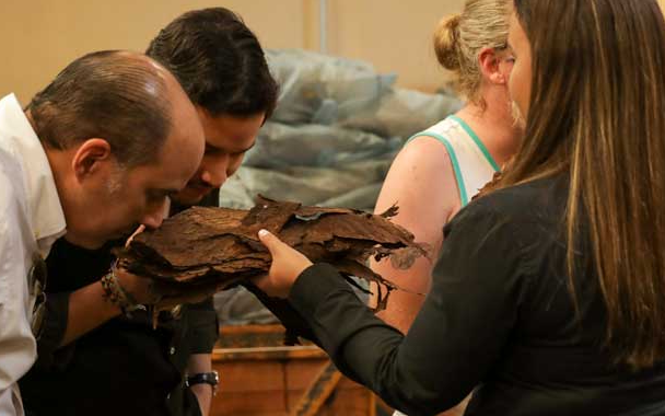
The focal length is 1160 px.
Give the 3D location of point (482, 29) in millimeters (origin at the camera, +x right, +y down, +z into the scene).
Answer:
(249, -296, 1926)

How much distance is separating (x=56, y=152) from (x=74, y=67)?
0.41 feet

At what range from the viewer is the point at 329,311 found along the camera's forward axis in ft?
5.06

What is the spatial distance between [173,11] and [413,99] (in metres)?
1.22

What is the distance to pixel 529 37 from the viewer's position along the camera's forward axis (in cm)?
147

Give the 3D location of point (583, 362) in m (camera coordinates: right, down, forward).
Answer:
(0.31, 0.19, 1.41)

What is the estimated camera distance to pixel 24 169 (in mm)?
1460

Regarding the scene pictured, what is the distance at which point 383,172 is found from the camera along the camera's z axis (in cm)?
436

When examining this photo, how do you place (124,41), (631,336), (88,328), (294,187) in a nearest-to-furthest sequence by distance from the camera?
(631,336)
(88,328)
(294,187)
(124,41)

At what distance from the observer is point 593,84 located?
4.67 ft

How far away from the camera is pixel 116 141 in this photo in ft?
4.94

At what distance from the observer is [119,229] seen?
1.60 metres

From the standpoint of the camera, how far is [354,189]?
4.24 meters

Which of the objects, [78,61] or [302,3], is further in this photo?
[302,3]

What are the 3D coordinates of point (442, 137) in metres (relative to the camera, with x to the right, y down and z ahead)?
(0.18, -0.12, 1.90)

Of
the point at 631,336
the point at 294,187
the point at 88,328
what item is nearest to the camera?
the point at 631,336

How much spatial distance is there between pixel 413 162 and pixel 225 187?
7.31 feet

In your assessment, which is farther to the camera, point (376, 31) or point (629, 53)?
point (376, 31)

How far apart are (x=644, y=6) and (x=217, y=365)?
250 centimetres

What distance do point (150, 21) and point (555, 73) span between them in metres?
3.84

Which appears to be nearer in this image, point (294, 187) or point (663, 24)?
point (663, 24)

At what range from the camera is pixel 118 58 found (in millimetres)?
1538

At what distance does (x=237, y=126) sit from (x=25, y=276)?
0.50m
